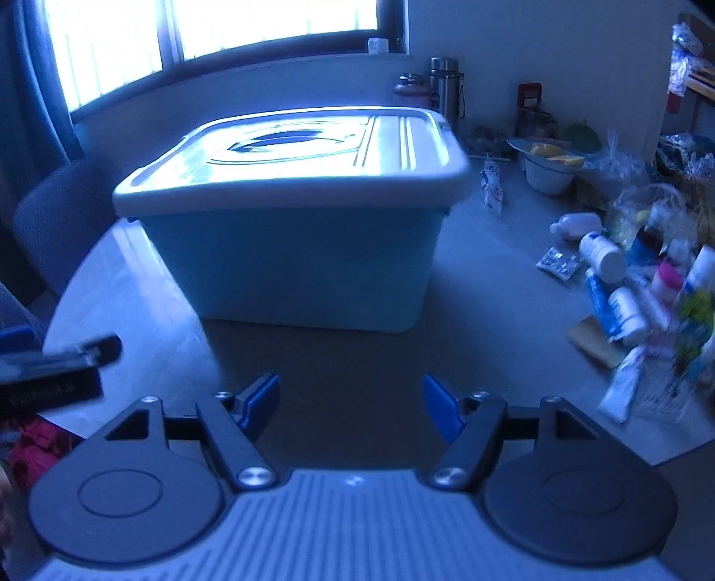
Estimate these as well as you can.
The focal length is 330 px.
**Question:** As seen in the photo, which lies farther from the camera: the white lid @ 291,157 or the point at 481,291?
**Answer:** point at 481,291

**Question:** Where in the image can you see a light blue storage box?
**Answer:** 295,268

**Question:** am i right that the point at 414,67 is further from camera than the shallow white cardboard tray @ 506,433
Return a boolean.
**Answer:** no shallow white cardboard tray in this image

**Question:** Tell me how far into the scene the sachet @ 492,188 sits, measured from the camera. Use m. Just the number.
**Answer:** 0.539

